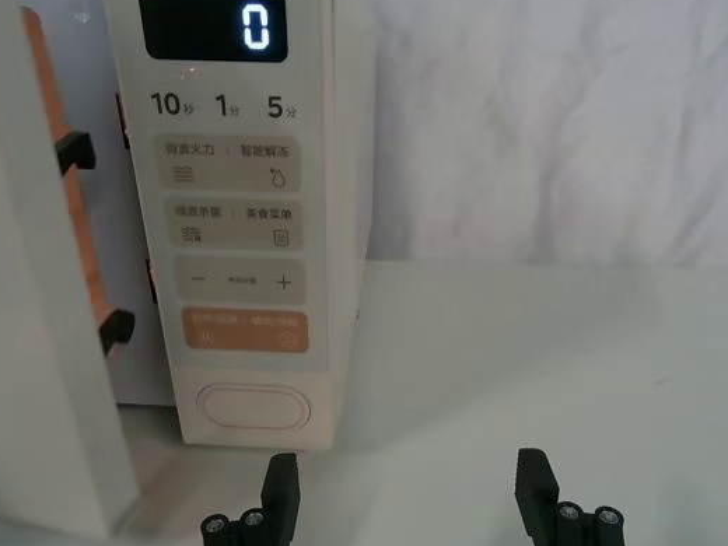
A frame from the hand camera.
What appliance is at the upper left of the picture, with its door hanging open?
A microwave oven
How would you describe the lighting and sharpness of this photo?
Dim and slightly blurry
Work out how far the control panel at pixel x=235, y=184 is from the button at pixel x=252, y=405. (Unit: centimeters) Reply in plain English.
My estimate is 11.6 centimetres.
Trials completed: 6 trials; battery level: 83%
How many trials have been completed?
6 trials have been completed.
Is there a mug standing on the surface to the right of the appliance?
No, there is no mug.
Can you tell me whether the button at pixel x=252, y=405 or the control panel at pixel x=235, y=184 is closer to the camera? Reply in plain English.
Should be the control panel.
